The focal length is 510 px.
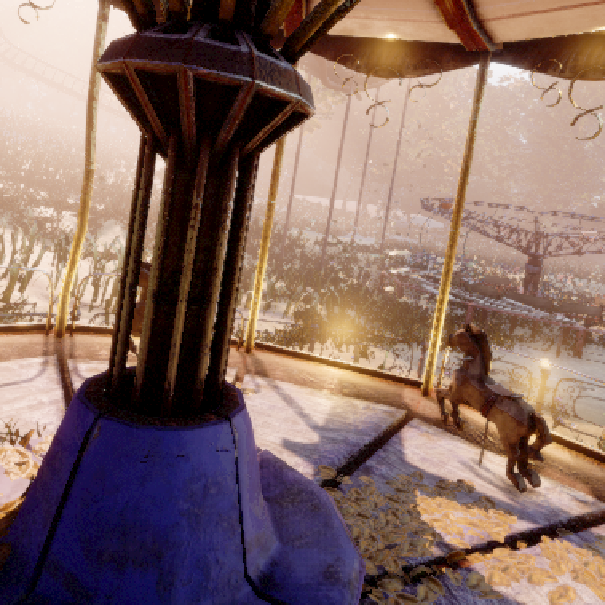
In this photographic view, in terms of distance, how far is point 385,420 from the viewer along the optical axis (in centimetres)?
464

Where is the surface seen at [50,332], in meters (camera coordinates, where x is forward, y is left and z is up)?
(5.26, 2.56, -0.27)

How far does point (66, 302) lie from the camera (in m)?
5.10

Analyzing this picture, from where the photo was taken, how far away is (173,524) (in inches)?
64.1

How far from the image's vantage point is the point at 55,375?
14.4 ft

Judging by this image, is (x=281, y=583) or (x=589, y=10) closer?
(x=281, y=583)

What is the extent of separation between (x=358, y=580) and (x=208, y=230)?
1.32 m

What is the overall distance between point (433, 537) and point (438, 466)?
962mm

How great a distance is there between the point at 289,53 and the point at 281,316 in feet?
42.5

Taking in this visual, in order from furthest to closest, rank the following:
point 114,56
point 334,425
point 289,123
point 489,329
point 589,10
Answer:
1. point 489,329
2. point 334,425
3. point 589,10
4. point 289,123
5. point 114,56

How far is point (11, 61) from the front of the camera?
1698 inches

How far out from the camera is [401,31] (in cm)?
435

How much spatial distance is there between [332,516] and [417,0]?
3.58 m

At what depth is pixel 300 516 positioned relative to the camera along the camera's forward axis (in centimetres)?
220

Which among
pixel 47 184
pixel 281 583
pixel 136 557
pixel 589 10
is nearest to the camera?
pixel 136 557

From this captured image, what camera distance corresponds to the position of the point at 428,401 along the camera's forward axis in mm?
5133

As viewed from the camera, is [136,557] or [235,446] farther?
[235,446]

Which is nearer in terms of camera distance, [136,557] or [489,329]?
[136,557]

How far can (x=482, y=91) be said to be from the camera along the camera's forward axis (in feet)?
15.3

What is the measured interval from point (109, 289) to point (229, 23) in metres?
11.7

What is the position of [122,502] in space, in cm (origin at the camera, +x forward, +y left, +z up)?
(159, 53, -57)

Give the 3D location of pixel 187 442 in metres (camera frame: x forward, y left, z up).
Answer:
(1.66, 0.36, -0.42)

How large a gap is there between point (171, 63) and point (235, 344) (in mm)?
4688
